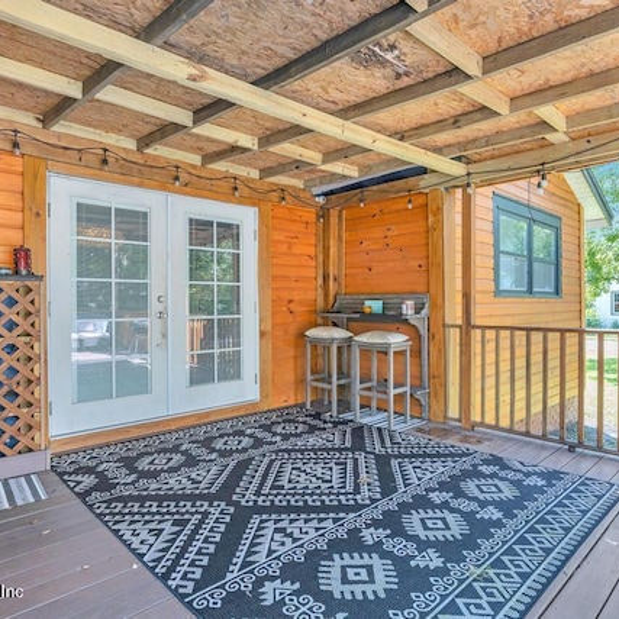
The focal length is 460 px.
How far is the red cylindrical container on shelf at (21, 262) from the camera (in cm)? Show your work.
Edges: (22, 245), (23, 275)
True span ≈ 20.5 cm
Span in the image = √((23 - 22)² + (275 - 245)²) = 30 px
Depth = focal length × true span / span in the image = 460 × 20.5 / 30 = 314.3 cm
